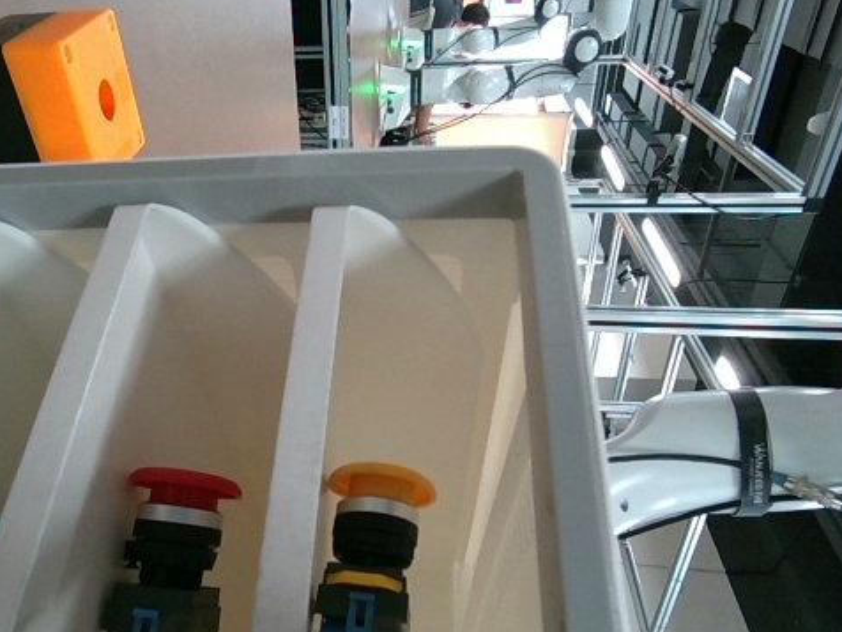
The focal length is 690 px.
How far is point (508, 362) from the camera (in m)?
0.259
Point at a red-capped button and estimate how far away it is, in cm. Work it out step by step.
Location: (170, 485)
Opposite edges: (129, 479), (239, 496)
Size in pixels = √((239 - 129)² + (496 - 479)²) = 111 px
Physical size ≈ 3.7 cm
Distance = focal length · physical size / size in pixels = 690 · 3.7 / 111 = 23.0 cm
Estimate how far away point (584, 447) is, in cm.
15.8
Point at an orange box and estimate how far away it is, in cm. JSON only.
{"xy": [68, 69], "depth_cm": 34.5}
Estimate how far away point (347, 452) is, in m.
0.293
